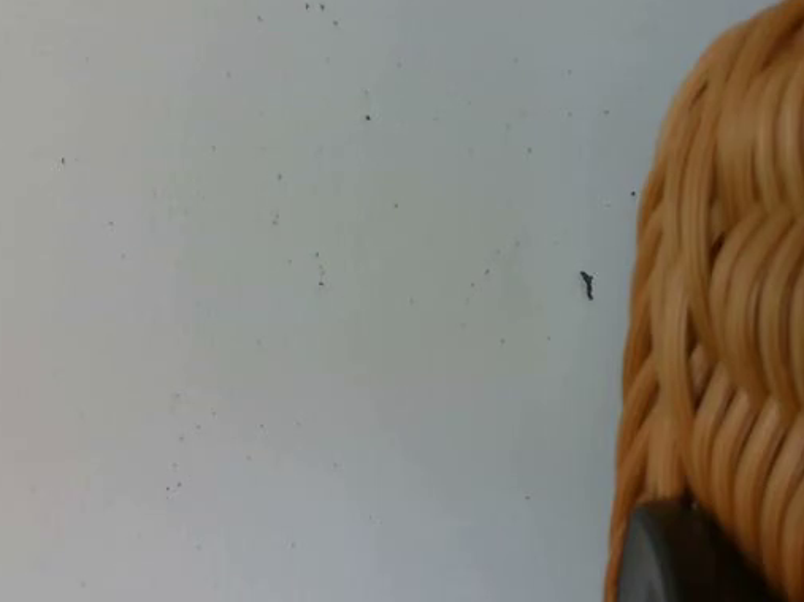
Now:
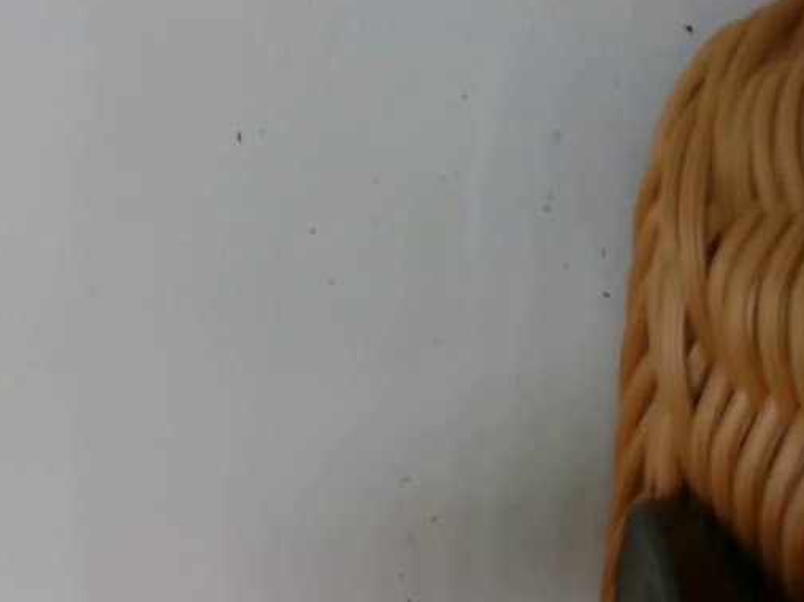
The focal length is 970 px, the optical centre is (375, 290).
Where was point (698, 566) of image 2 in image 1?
on the gripper
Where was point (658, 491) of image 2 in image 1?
on the gripper
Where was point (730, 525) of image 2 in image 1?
on the gripper
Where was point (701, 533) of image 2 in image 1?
on the gripper
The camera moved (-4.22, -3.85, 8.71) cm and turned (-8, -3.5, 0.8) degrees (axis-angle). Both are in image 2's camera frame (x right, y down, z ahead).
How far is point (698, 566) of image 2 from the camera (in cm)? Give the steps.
Same point in image 1: it moves with the camera, so can't triangulate
Estimated depth ≈ 9.4 cm
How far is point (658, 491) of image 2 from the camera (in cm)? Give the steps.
Same point in image 1: it moves with the camera, so can't triangulate
Estimated depth ≈ 10.7 cm
